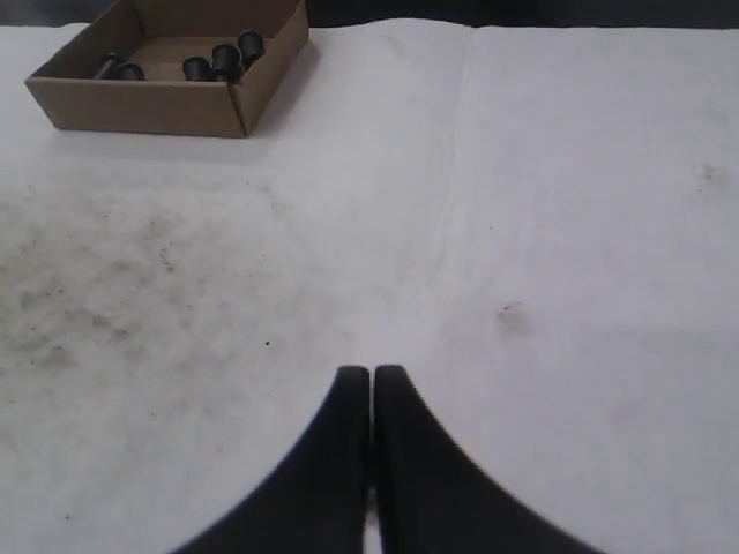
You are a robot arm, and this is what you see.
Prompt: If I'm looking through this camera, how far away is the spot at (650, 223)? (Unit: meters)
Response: 0.286

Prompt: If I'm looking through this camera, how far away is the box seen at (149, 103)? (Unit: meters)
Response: 0.374

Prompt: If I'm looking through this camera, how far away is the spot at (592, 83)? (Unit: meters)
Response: 0.376

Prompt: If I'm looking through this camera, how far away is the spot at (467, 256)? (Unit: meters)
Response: 0.282

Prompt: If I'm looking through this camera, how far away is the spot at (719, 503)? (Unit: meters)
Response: 0.194

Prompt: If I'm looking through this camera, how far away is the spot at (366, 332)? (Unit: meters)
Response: 0.256

